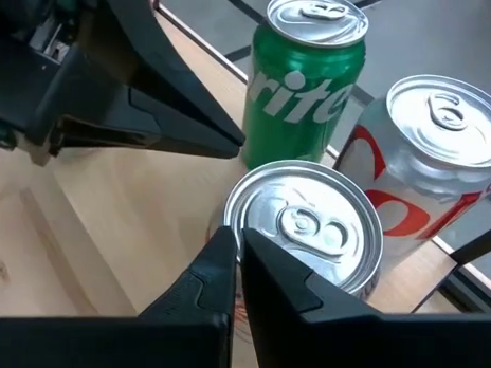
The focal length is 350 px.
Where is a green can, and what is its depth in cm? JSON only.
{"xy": [309, 36], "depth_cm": 17.5}
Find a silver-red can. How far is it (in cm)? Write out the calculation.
Position in the image: (433, 142)
Endpoints: (375, 100), (462, 212)
Apparent size = √((462 − 375)² + (212 − 100)²) = 142 px
Actual size ≈ 6.1 cm
Distance from the camera = focal length × actual size ÷ apparent size = 350 × 6.1 ÷ 142 = 15.0 cm
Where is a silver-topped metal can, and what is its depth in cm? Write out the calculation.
Position in the image: (294, 200)
Endpoints: (235, 187), (381, 248)
Apparent size = √((381 − 235)² + (248 − 187)²) = 158 px
Actual size ≈ 5.4 cm
Distance from the camera = focal length × actual size ÷ apparent size = 350 × 5.4 ÷ 158 = 12.0 cm
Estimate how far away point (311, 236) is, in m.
0.116
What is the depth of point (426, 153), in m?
0.135
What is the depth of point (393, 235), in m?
0.169
